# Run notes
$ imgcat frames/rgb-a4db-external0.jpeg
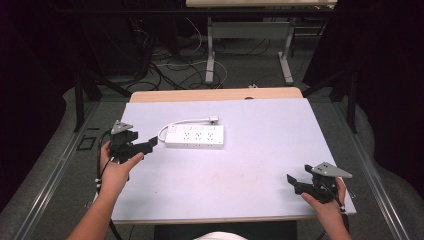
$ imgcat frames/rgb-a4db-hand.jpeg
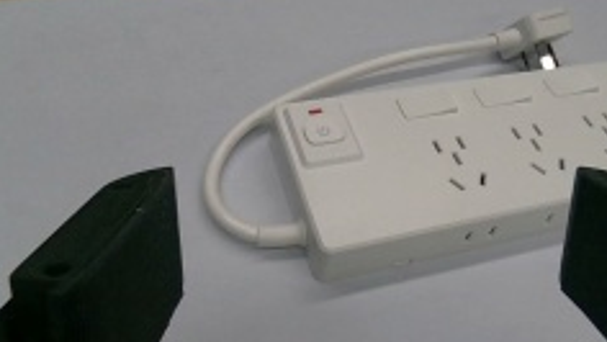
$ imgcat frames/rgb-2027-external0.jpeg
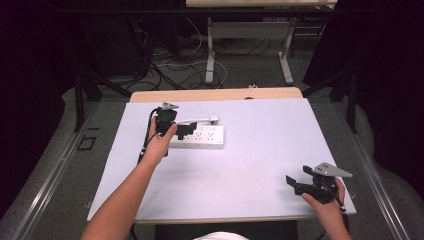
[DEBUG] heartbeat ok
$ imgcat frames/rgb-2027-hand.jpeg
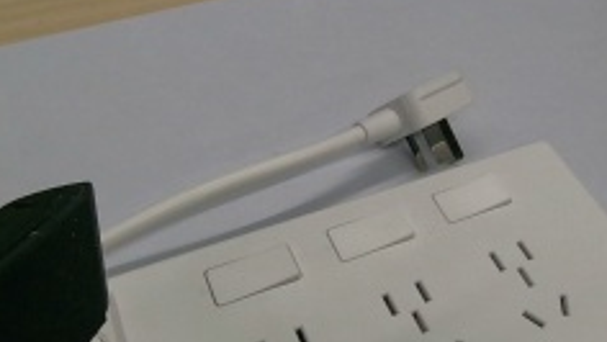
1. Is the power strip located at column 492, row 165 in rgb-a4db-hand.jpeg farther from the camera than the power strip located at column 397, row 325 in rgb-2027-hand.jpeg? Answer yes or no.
yes
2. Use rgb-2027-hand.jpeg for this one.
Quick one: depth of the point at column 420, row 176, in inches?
9.6 in
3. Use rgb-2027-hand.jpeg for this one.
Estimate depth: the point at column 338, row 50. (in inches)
11.5 in
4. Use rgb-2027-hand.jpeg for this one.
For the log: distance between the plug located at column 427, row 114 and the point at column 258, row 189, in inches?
3.0 in
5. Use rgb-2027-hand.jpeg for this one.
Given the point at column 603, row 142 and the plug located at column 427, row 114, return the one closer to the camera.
the plug located at column 427, row 114
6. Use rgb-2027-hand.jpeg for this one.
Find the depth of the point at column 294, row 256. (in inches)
7.4 in
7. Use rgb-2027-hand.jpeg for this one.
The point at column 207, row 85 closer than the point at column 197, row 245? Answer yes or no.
no
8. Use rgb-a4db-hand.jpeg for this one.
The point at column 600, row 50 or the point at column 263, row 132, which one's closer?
the point at column 263, row 132
